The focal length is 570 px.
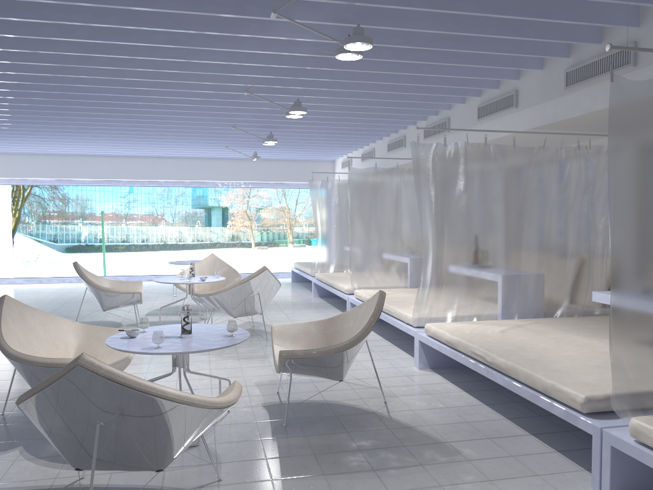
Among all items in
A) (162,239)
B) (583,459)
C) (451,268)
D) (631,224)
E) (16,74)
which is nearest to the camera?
(631,224)

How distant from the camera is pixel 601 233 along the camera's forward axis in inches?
198

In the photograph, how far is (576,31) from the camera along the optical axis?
154 inches

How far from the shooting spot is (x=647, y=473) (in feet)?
8.23

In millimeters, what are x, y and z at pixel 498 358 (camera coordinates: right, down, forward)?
(1036, 682, 3408)

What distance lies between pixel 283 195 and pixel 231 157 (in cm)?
234

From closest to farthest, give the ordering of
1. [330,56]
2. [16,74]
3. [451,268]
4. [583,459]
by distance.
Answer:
[583,459], [330,56], [451,268], [16,74]

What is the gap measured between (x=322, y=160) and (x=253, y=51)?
7623 mm

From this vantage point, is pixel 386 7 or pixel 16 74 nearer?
pixel 386 7

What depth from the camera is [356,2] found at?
3.21 metres

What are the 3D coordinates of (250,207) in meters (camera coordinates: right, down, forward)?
(-1.79, -0.89, 13.26)

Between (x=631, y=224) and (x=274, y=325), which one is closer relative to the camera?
(x=631, y=224)

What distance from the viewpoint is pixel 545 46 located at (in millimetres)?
4252

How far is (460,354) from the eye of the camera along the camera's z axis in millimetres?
3892

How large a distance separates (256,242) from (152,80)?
8464 millimetres

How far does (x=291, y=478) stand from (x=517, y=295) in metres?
2.95

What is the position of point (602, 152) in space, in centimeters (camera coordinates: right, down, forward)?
(244, -81, 499)

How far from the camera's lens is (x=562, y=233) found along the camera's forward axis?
4953 mm

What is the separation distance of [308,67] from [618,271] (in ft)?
9.72

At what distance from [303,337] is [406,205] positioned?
331 cm

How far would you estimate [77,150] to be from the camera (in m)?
10.1

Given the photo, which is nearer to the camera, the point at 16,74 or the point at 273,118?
the point at 16,74

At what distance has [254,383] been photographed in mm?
4248
